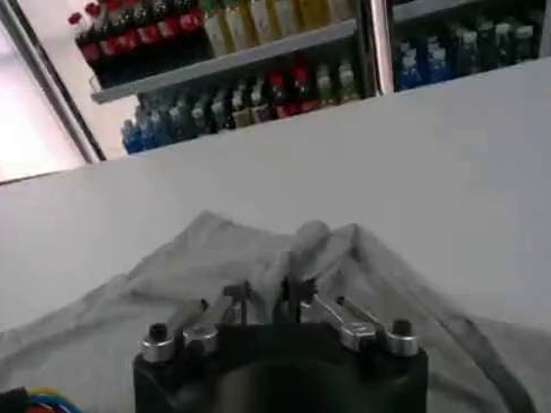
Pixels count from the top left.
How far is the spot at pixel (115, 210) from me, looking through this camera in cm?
38.3

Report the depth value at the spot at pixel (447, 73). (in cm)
109.2

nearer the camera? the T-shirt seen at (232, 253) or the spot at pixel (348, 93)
T-shirt seen at (232, 253)

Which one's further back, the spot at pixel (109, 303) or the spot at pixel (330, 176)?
spot at pixel (330, 176)

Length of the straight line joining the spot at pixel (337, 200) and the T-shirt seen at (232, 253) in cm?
9.2

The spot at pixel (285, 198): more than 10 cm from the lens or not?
Yes

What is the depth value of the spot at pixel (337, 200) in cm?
29.8

